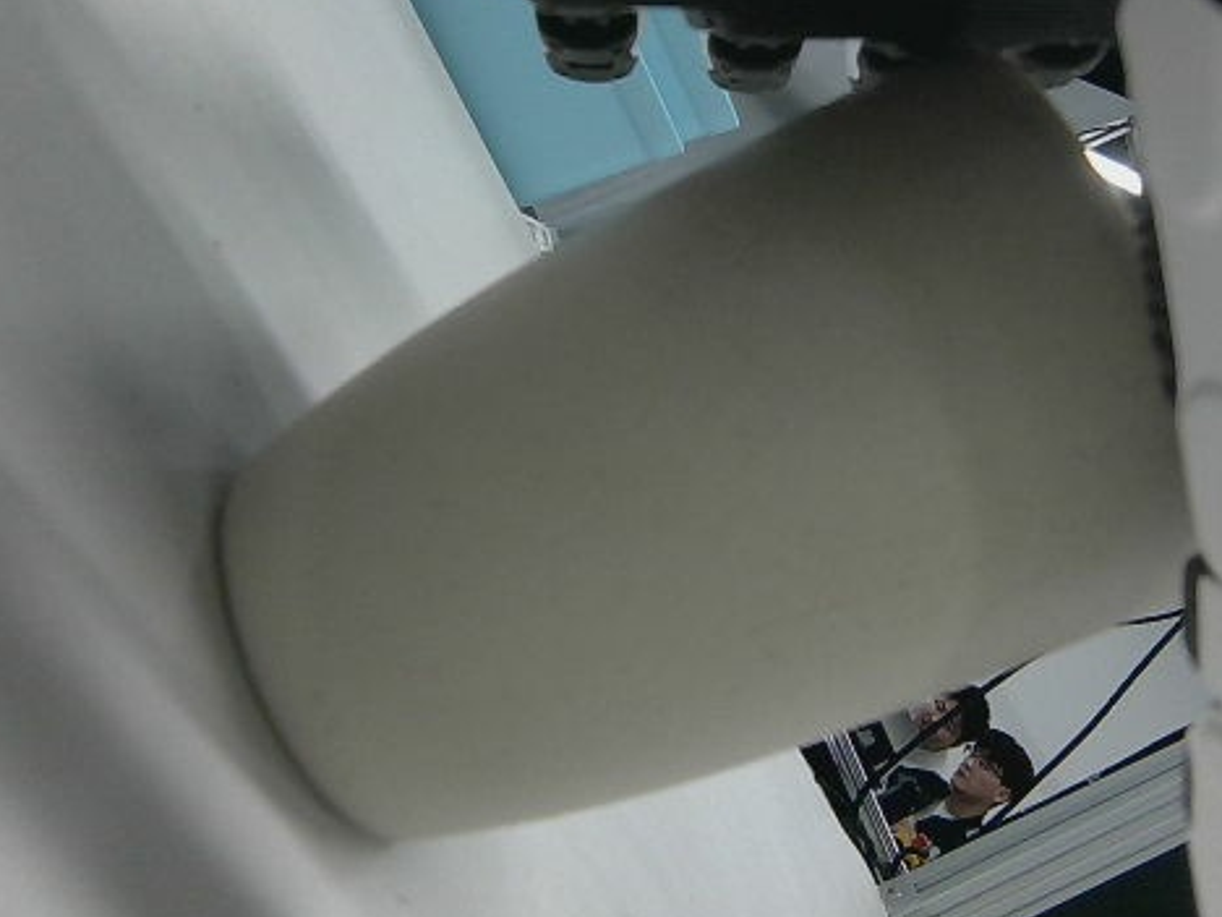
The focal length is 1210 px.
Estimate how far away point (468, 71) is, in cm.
57.5
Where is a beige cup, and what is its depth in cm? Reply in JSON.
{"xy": [805, 450], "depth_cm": 11.8}
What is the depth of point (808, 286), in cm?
12.1
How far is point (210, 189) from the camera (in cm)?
19.4
